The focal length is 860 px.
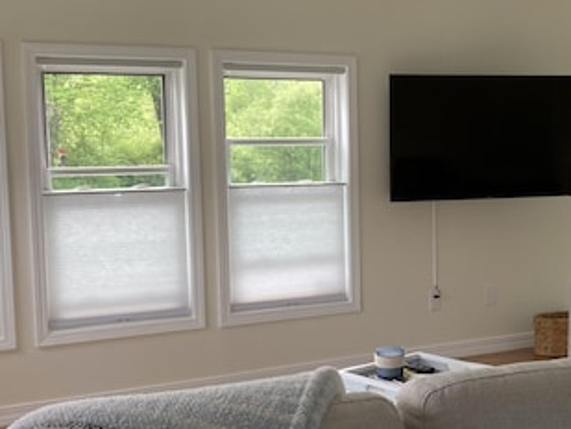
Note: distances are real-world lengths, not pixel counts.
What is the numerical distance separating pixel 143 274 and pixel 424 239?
1.67 metres

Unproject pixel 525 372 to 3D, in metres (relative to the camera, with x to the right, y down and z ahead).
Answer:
(0.42, 0.28, 1.46)

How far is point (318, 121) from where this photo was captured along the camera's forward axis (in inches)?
194

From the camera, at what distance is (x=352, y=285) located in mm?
4961

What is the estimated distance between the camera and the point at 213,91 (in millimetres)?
4537

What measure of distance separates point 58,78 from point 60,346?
4.28 feet

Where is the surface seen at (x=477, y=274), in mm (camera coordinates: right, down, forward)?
(1197, 374, 5257)

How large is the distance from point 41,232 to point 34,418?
121 inches

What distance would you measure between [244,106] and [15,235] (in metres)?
1.35

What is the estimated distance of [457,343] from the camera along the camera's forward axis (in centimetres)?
521

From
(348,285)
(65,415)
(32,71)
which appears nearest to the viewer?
(65,415)

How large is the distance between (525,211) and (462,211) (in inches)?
18.5

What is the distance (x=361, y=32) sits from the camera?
487cm

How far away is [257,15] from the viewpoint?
4.63 metres

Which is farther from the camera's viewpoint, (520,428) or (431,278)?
(431,278)

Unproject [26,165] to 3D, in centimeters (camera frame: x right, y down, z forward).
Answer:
(-120, -23, 422)

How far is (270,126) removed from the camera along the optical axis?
479 cm

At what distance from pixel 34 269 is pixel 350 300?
174 cm

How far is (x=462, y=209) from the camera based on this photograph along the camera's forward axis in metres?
5.19

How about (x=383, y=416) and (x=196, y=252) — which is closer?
(x=383, y=416)

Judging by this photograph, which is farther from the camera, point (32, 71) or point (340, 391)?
point (32, 71)

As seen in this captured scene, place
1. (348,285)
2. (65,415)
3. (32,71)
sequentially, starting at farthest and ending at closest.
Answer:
(348,285)
(32,71)
(65,415)

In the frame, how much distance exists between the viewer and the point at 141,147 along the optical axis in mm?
4500
